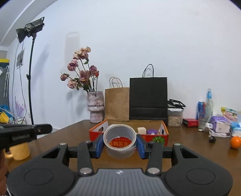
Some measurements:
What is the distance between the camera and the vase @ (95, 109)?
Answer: 84.9 centimeters.
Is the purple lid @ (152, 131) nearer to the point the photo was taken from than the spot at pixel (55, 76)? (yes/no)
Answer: Yes.
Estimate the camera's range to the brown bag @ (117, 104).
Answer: 84.7 centimeters.
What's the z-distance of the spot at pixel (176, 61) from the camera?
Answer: 75.4 centimeters.
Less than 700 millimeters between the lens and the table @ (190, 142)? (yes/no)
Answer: Yes.
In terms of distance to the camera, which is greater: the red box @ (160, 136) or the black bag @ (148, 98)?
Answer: The black bag.
